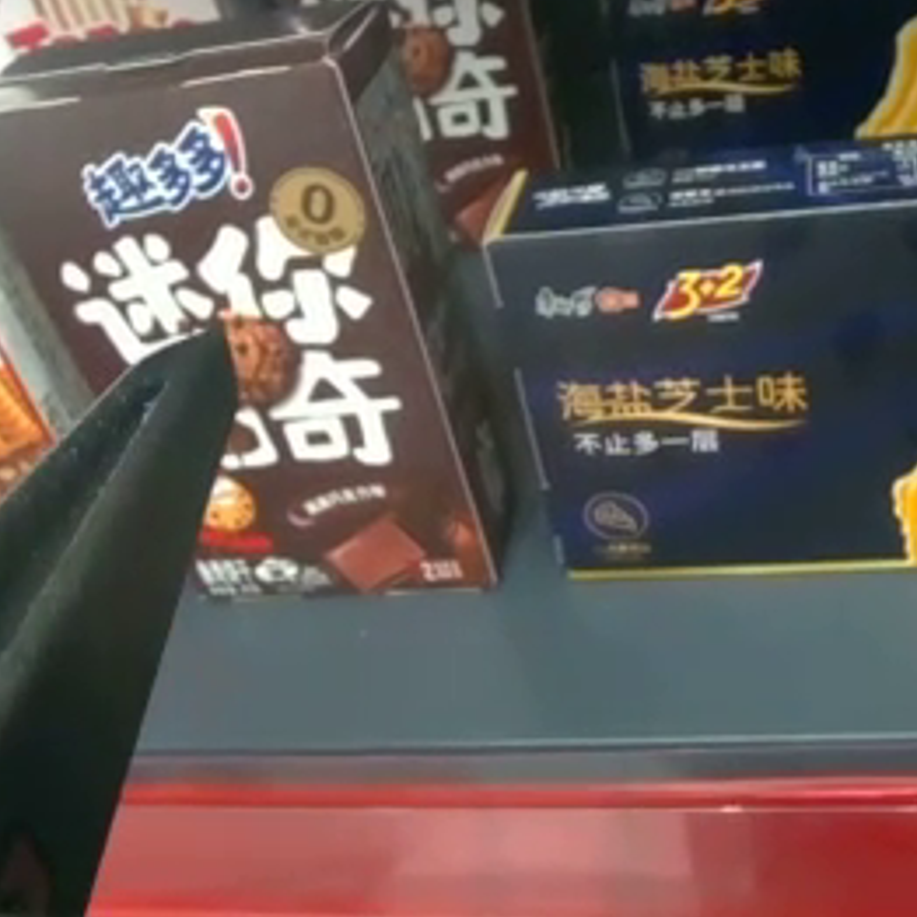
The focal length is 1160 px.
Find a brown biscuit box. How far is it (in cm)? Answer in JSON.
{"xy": [194, 155], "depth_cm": 23.7}
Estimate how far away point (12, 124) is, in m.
0.238
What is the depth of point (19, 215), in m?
0.251
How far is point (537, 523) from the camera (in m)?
0.326
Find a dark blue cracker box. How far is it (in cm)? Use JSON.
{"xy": [834, 330], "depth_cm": 25.2}
